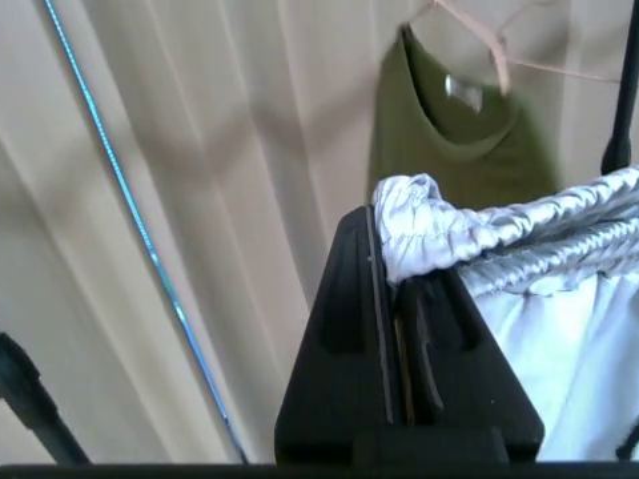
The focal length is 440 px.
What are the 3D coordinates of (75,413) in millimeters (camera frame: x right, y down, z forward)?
(-375, 268, 687)

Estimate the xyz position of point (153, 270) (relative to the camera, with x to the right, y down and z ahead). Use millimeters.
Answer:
(-227, 43, 609)

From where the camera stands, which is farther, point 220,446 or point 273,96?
point 220,446

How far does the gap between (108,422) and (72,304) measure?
0.786 feet

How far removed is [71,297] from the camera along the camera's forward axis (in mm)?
601

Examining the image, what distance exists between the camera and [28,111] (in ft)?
1.583

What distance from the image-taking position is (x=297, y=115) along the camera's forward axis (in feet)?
1.888

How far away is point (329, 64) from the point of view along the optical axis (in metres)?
0.555

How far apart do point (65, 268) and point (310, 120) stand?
372 mm

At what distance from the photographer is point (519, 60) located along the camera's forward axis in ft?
2.118

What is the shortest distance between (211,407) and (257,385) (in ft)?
0.289

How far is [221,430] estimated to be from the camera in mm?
790

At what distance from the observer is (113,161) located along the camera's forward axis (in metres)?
0.534

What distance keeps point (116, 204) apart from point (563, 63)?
0.702 m

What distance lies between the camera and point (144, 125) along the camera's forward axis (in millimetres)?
532

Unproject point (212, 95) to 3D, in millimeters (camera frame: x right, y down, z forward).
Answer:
(-130, -176, 536)

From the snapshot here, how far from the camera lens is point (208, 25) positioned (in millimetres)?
502

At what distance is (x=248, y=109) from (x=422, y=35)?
0.841 ft

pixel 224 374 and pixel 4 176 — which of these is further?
pixel 224 374

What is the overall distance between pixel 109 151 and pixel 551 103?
675 millimetres
